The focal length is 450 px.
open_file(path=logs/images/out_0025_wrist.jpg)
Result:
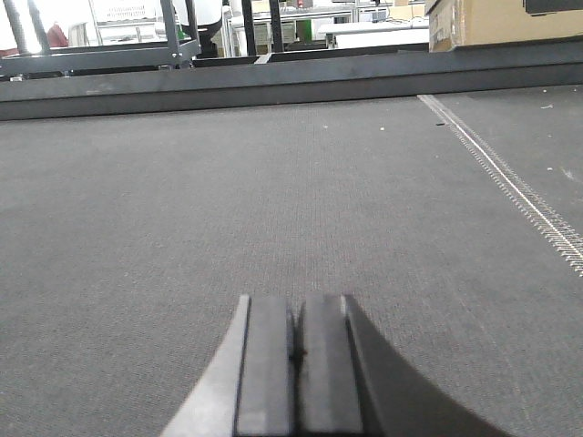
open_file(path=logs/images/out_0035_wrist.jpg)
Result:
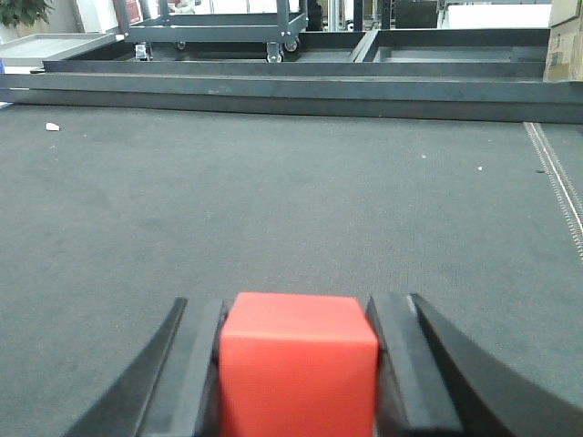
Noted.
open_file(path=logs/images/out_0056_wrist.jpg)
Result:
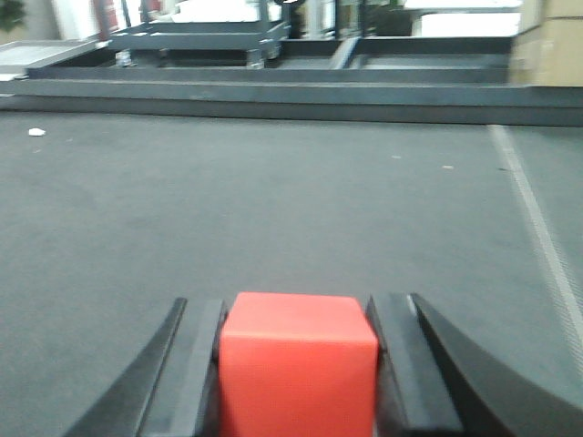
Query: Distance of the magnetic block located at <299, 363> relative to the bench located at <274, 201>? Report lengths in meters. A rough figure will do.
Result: 0.62 m
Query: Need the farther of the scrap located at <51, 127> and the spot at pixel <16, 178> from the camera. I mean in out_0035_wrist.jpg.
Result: the scrap located at <51, 127>
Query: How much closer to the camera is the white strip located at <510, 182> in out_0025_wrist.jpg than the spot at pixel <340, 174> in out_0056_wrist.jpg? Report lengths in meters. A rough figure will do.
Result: 0.28 m
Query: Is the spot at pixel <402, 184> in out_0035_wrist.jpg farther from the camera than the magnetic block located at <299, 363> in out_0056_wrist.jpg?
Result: yes
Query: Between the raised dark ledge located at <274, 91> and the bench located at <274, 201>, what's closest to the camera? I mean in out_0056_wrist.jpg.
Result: the bench
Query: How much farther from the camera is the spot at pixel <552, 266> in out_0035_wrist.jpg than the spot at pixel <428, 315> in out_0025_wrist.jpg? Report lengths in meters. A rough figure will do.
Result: 0.21 m
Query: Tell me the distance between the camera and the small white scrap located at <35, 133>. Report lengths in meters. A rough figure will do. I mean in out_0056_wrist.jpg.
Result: 1.02 m
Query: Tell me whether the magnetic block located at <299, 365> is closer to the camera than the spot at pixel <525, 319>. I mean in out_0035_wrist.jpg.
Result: yes
